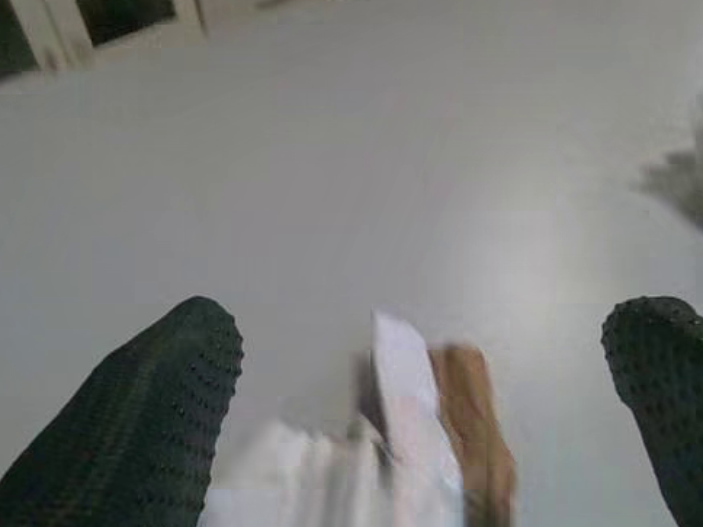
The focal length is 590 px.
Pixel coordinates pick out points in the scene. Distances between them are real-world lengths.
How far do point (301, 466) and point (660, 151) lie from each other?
9.87 inches

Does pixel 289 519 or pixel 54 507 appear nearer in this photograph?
pixel 54 507

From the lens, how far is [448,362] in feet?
0.679

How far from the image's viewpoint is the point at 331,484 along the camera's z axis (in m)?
0.173

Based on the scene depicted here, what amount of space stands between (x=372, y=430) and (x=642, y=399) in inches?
4.38

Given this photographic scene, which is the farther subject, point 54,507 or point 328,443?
point 328,443

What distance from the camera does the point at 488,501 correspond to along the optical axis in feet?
0.531

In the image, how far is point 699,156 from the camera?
0.279 metres

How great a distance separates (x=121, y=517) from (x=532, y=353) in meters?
0.169

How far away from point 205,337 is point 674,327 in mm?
70

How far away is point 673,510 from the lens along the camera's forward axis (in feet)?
0.267

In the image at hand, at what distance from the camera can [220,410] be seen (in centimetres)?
9.4

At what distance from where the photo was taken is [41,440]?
65mm

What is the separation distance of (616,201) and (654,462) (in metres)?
0.215

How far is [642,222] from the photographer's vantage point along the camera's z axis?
0.863 feet

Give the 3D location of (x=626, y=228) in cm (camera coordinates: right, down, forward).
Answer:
(12.3, -1.6, 26.1)

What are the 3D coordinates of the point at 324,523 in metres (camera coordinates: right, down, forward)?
(-0.007, 0.072, 0.163)

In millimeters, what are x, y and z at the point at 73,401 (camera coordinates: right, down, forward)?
(-33, 16, 71)

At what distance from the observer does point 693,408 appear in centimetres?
7.7
